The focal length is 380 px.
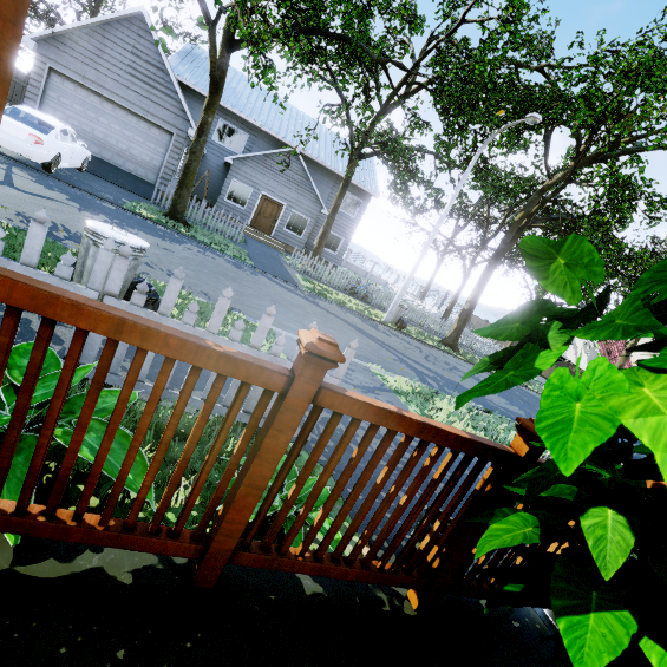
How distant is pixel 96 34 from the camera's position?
15.1 metres

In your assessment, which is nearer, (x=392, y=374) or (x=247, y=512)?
(x=247, y=512)

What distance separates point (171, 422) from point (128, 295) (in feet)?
12.7

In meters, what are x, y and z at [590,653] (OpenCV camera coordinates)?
(0.60, 0.75, 0.89)

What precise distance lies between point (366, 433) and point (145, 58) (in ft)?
66.5

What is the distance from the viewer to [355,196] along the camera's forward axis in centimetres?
2794

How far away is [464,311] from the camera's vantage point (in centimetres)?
1867

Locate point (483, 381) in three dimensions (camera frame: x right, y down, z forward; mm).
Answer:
(460, 150, 1180)

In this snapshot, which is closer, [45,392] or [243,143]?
[45,392]

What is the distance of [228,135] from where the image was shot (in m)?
24.5

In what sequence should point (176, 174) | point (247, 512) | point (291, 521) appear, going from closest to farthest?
point (247, 512) < point (291, 521) < point (176, 174)

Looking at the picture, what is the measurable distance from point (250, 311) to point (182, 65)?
23365 mm

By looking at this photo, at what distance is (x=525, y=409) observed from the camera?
13342 mm

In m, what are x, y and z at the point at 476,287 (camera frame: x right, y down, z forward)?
(6.83, -2.20, 18.45)

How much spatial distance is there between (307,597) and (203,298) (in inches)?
253

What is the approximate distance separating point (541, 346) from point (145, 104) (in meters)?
20.1

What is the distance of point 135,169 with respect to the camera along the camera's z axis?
56.0 feet

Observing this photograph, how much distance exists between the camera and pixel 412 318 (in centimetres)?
2238

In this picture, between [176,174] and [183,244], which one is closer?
[183,244]

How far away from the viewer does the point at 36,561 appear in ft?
4.05

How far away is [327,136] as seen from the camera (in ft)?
96.1

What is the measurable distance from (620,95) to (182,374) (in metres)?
13.3

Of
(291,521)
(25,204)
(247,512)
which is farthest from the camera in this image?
(25,204)
